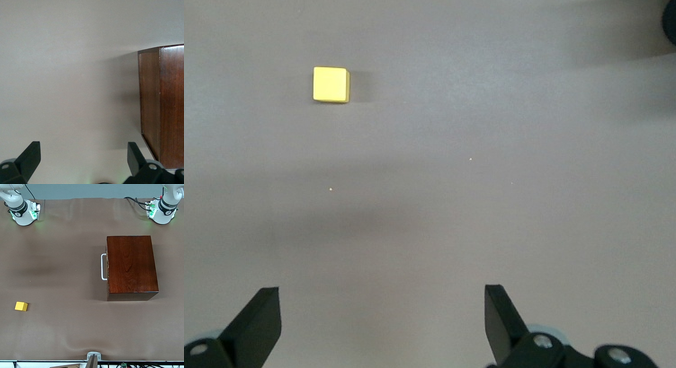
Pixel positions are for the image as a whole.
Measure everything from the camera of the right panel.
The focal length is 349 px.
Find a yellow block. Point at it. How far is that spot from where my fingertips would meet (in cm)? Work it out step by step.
Where the fingertips would meet: pixel (383, 291), depth: about 16.4 cm
Yellow block: pixel (332, 86), depth: about 53.2 cm
Ahead = object depth - fingertip depth = 53.2 - 16.4 = 36.8 cm
Right of the fingertips: about -10.2 cm
Down from the fingertips: about -18.2 cm
Straight-line distance = sqrt(ahead^2 + right^2 + down^2) = sqrt(36.8^2 + (-10.2)^2 + (-18.2)^2) = 42.3 cm
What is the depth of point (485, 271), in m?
0.620
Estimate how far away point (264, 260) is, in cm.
62.8
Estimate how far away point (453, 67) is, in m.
0.572
